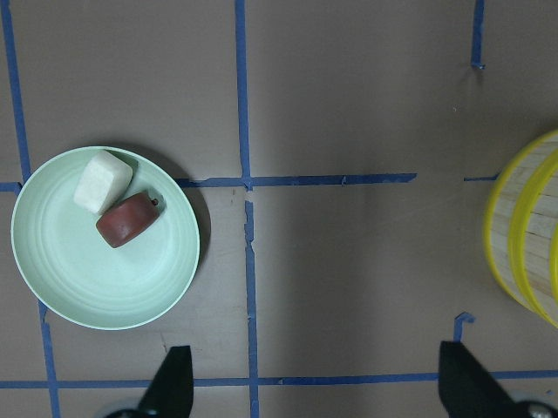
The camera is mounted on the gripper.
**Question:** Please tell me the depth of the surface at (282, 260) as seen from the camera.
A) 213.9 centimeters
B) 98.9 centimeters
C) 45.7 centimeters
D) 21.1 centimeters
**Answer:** C

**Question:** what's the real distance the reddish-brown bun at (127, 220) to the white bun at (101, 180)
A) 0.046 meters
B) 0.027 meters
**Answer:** A

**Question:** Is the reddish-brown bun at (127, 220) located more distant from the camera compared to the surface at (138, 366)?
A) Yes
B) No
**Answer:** B

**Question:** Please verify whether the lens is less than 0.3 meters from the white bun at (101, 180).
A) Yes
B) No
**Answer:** B

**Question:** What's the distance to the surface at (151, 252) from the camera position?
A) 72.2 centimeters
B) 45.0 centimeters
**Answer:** B

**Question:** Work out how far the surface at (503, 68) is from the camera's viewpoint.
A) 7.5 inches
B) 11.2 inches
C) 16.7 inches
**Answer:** C

